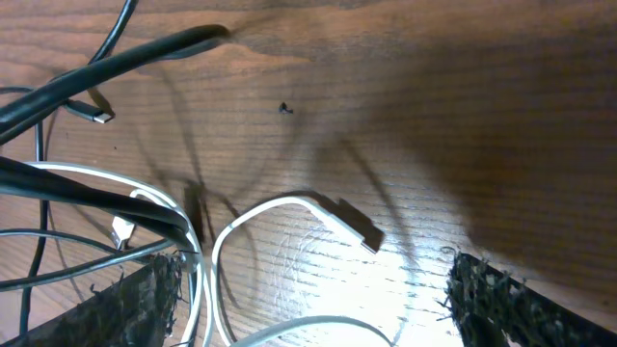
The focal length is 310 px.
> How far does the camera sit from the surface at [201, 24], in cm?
15.8 cm
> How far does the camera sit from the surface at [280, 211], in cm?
14.6 cm
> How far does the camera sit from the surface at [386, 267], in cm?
12.6 cm
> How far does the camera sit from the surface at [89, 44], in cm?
20.3 cm
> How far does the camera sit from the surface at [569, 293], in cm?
9.9 cm
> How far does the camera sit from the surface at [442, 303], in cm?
11.7 cm
